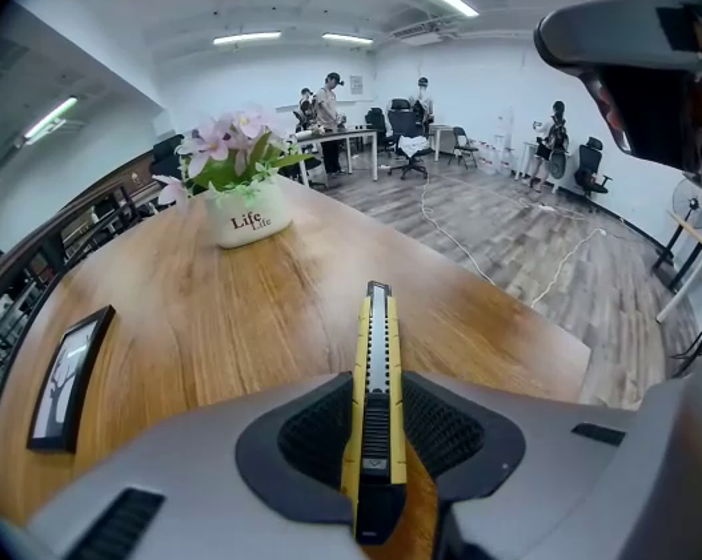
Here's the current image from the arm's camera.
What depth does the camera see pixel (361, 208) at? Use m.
Around 2.202 m

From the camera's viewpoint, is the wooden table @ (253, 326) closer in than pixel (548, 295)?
Yes

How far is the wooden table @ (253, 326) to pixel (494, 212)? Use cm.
Around 259.3 cm

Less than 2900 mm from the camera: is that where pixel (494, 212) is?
Yes

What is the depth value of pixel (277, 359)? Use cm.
Around 14.4 cm

